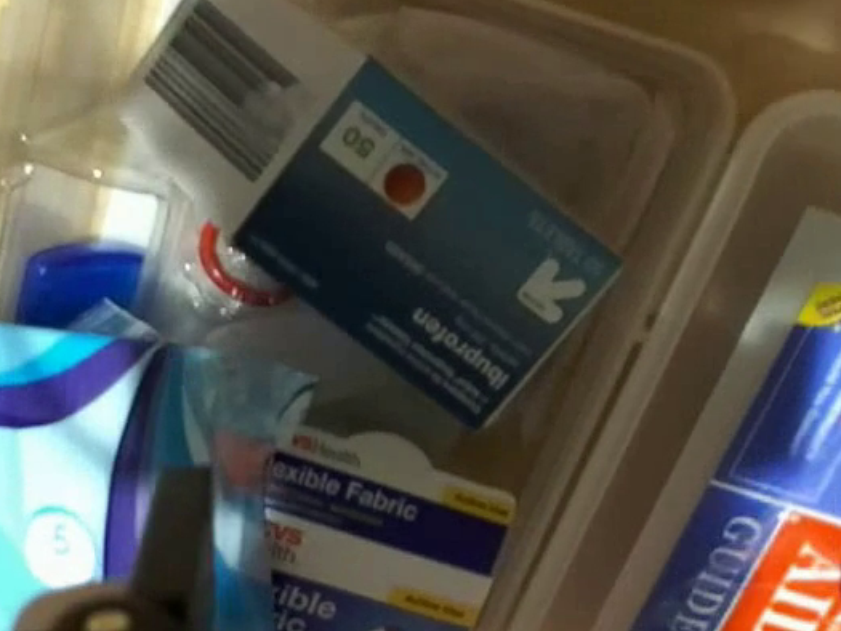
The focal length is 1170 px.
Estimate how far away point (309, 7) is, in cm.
26.0
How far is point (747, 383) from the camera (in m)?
0.300
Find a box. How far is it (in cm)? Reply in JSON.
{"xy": [697, 84], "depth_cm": 25.2}
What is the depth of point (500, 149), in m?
0.278
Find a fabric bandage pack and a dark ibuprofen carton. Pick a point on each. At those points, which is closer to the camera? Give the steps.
Fabric bandage pack: pixel (377, 580), depth ≈ 29.8 cm
Dark ibuprofen carton: pixel (433, 236), depth ≈ 26.1 cm
Depths: 26.1 < 29.8
Closer to the camera: dark ibuprofen carton
